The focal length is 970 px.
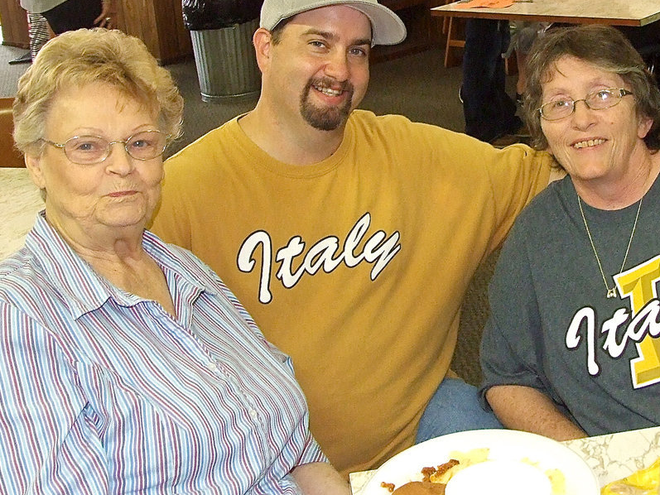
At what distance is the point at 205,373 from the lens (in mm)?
1401

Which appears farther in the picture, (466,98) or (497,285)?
(466,98)

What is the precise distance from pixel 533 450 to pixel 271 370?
46 centimetres

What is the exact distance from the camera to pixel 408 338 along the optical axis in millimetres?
1904

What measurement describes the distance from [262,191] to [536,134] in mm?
536

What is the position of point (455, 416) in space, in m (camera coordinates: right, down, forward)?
(0.25, 0.33, 1.91)

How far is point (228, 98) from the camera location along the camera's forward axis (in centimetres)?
671

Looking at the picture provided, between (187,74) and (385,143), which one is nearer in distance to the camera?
(385,143)

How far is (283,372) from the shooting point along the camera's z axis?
1.55 m

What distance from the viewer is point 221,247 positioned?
1.84 m

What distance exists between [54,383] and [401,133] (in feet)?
3.23

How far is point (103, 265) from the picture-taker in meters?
1.49

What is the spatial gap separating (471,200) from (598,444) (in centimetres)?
77

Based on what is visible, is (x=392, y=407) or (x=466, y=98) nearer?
(x=392, y=407)

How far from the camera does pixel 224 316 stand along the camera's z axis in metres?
1.57

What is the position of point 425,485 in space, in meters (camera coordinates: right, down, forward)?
(0.12, 0.29, 1.18)

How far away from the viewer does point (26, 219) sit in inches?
90.5

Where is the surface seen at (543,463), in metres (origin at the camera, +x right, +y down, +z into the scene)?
(0.27, 0.27, 1.22)

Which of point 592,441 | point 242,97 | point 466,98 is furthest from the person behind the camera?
point 242,97

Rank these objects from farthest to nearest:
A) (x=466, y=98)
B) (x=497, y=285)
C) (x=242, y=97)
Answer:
1. (x=242, y=97)
2. (x=466, y=98)
3. (x=497, y=285)

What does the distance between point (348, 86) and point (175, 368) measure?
79cm

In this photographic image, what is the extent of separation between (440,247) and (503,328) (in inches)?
10.2

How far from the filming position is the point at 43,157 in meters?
1.46
